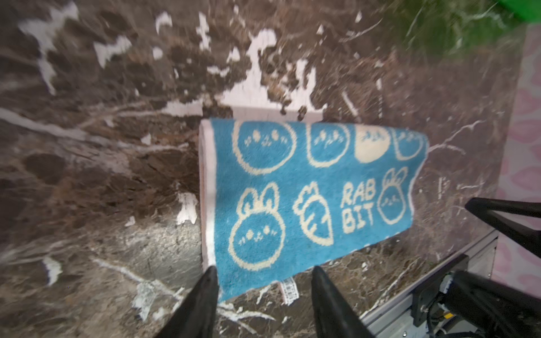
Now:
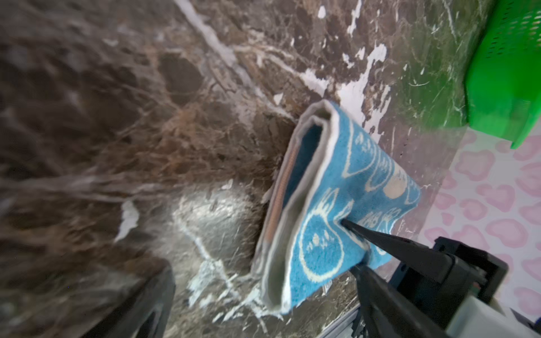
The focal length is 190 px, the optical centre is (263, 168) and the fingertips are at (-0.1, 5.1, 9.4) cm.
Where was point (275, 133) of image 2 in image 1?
[160, 166]
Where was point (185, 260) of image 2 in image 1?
[119, 286]
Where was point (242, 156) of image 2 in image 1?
[133, 196]
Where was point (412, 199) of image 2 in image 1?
[410, 152]
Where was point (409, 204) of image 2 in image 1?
[411, 159]
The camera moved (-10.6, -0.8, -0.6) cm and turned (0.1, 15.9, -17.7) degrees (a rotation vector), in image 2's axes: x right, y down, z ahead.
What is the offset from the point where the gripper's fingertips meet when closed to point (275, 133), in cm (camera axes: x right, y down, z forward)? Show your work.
In image 1: (160, 166)
Lens distortion: small
Without the rotation = (160, 166) rotated by (-0.1, -15.9, 17.7) degrees = (86, 118)
Shift in x = 86 - 275 = -189 px
Pixels from centre = 86 - 263 = -177 px
Depth = (focal length × move right - pixels from centre × move ahead) / shift = (190 × (-10.6) - (-177) × (-0.6)) / (-189) = (-2014 - 106.2) / (-189) = -2120.2 / (-189) = 11.2 cm
Right of the camera ≈ 0.7 cm
Down from the camera ≈ -1.9 cm
From the fingertips = (right, down, depth) - fingertips = (0.7, -1.9, 11.2) - (-0.1, 5.1, 9.4) = (0.8, -7.0, 1.8) cm
If I closed now, would that point be between the fingertips? no
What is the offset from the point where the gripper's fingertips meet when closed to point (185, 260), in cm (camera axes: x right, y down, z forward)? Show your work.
In image 1: (119, 286)
Lens distortion: small
Without the rotation = (119, 286) rotated by (-0.1, -15.9, 17.7) degrees = (-36, 252)
Shift in x = -36 - 185 = -221 px
Pixels from centre = -36 - 263 = -299 px
Depth = (focal length × move right - pixels from centre × move ahead) / shift = (190 × (-10.6) - (-299) × (-0.6)) / (-221) = (-2014 - 179.4) / (-221) = -2193.4 / (-221) = 9.9 cm
Right of the camera ≈ -4.0 cm
Down from the camera ≈ 4.5 cm
From the fingertips = (right, down, depth) - fingertips = (-4.0, 4.5, 9.9) - (-0.1, 5.1, 9.4) = (-3.9, -0.6, 0.5) cm
If I closed now, would that point be between the fingertips? maybe
